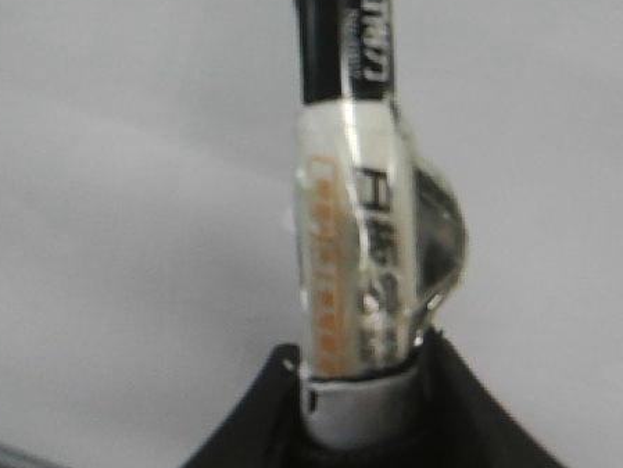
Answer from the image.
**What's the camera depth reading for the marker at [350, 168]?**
93 millimetres

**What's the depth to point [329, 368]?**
99 millimetres

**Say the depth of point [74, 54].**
216 millimetres

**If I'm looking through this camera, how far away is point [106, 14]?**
206 millimetres

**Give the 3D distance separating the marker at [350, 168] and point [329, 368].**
29 millimetres

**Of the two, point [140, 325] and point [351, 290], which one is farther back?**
Point [140, 325]

